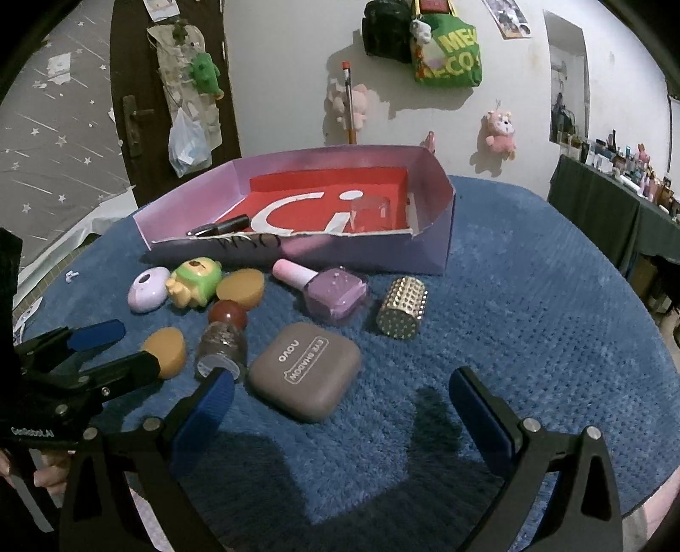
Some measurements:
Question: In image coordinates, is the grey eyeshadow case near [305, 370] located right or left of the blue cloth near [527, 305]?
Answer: left

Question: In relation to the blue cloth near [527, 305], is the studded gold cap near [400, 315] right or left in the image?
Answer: left

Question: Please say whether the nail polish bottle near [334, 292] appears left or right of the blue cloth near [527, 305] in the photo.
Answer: left

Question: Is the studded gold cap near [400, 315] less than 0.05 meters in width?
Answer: yes

